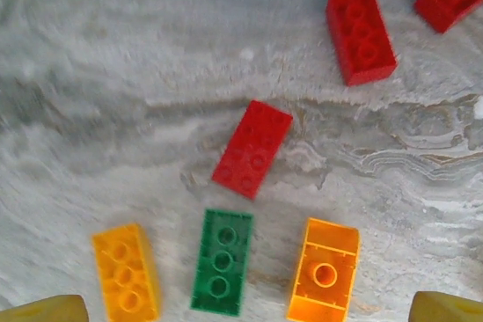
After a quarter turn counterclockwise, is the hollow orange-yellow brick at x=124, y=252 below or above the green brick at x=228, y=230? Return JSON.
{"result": "below"}
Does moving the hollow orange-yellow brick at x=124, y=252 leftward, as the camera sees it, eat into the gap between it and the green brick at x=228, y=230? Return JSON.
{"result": "no"}
